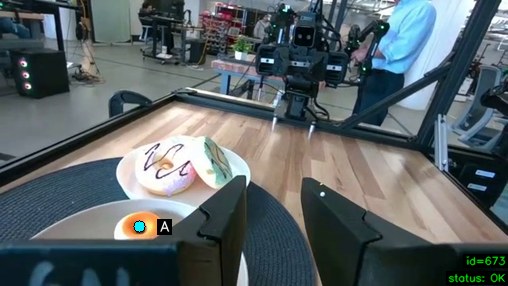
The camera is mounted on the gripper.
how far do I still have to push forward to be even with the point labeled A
129 millimeters.

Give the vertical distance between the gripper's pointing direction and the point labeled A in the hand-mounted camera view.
Down by 117 millimeters.

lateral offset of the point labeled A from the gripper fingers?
Left by 135 millimeters.

